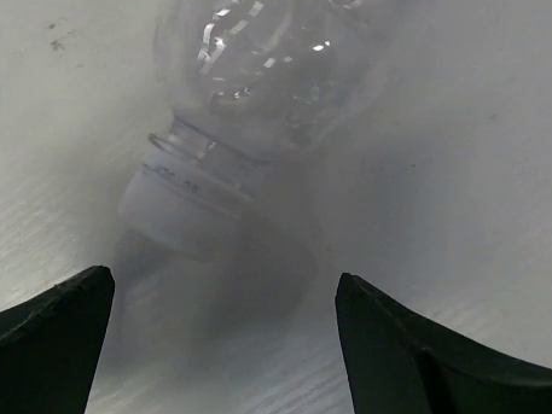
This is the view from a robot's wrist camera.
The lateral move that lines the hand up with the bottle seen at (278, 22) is 1.7 cm to the right.
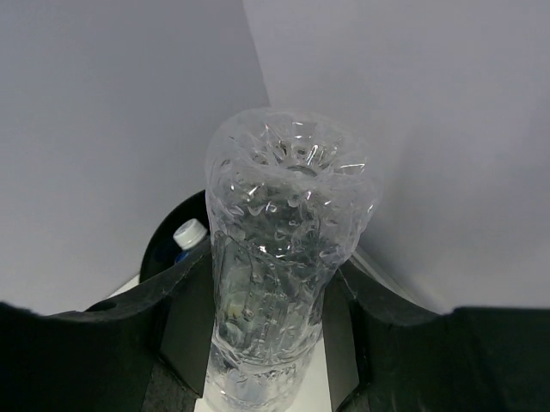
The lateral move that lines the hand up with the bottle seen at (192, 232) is 8.6 cm to the left.
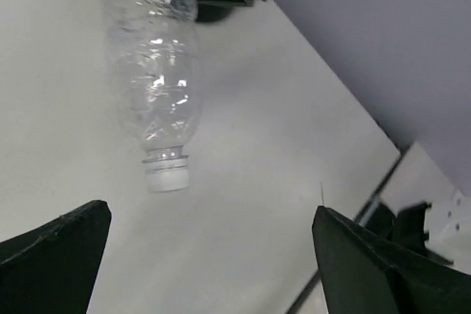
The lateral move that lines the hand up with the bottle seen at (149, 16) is 4.4 cm to the left.
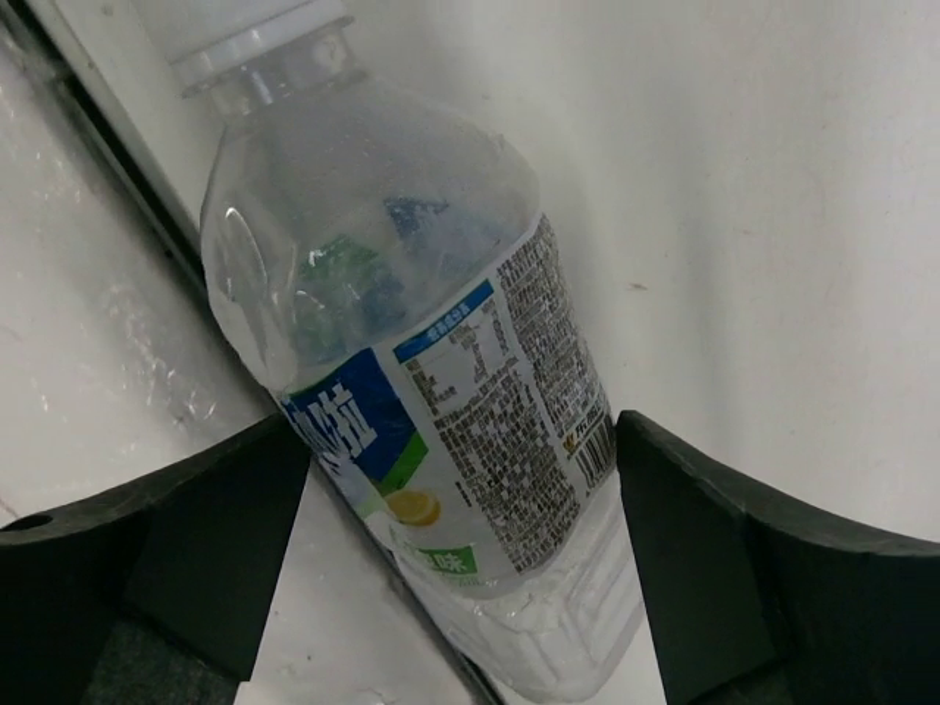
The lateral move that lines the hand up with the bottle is 1.1 cm to the left.
